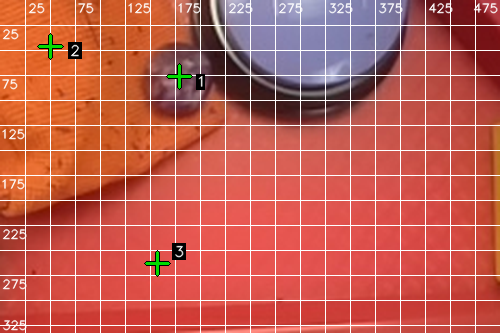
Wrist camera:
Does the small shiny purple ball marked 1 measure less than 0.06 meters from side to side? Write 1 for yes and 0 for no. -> 1
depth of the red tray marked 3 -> 0.286 meters.
